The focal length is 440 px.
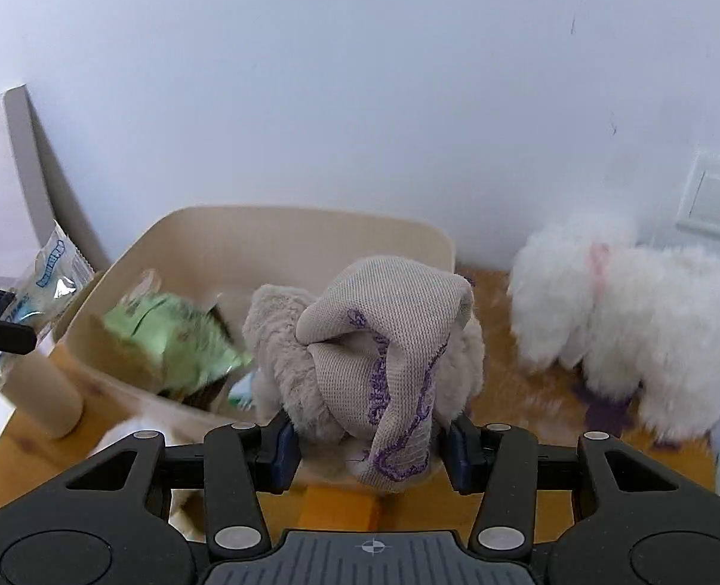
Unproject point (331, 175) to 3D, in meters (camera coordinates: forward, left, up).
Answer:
(0.444, 0.030, 0.120)

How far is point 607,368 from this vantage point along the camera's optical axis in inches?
12.92

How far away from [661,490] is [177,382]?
32.5cm

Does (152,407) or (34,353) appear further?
(34,353)

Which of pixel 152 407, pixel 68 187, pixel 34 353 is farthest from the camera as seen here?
pixel 68 187

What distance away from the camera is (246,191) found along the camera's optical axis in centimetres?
48.5

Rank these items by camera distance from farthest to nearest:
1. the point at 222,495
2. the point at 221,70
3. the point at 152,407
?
the point at 221,70
the point at 152,407
the point at 222,495

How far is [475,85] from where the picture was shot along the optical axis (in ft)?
1.12

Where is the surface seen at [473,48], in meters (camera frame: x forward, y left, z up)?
(0.319, -0.092, 0.202)

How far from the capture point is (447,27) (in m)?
0.31

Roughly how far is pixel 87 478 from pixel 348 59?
1.232 ft

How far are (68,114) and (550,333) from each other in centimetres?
61.5

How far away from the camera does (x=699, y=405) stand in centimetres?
26.2

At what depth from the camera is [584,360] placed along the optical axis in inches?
13.67

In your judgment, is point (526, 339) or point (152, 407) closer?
point (152, 407)

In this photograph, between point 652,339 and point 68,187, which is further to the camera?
point 68,187

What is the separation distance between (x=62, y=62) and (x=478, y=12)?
47.7 centimetres

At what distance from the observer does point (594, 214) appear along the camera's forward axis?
39.2cm

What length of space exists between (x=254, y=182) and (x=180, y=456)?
42.7 centimetres

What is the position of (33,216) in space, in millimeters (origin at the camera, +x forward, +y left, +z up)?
(501, 462, 110)

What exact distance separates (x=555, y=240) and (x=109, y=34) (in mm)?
508

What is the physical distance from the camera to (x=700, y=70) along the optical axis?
0.26 m

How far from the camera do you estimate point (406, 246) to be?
368 millimetres
